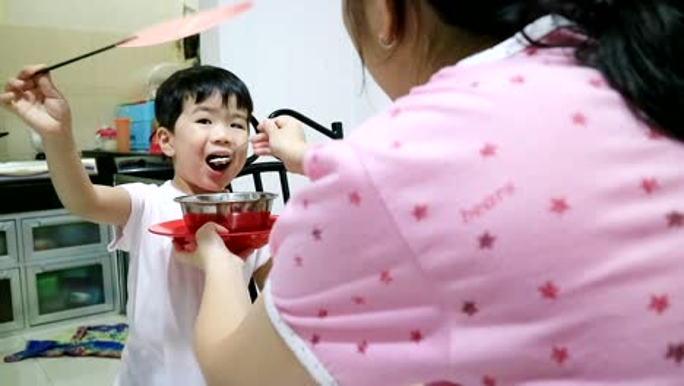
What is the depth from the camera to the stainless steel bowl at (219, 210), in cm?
95.5
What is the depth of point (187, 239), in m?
0.962
